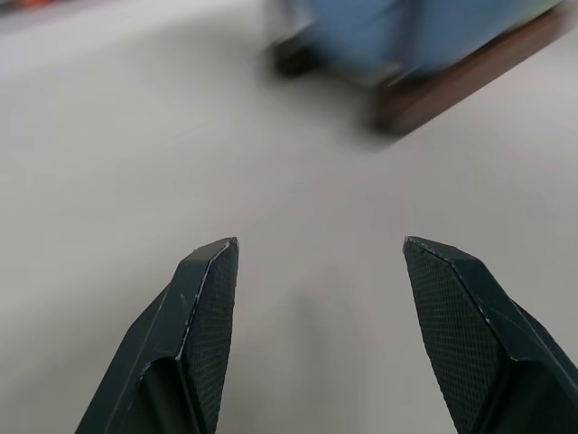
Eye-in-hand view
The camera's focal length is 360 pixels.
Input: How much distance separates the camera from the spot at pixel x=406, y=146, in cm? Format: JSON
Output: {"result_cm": 21.8}
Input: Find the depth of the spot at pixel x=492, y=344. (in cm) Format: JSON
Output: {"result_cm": 6.1}
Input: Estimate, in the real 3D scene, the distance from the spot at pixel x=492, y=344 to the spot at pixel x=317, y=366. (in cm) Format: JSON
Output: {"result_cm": 6.2}
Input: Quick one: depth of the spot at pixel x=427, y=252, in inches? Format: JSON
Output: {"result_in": 3.5}
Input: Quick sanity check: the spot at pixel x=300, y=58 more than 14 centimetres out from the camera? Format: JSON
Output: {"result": true}
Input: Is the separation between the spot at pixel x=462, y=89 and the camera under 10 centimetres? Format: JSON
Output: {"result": false}
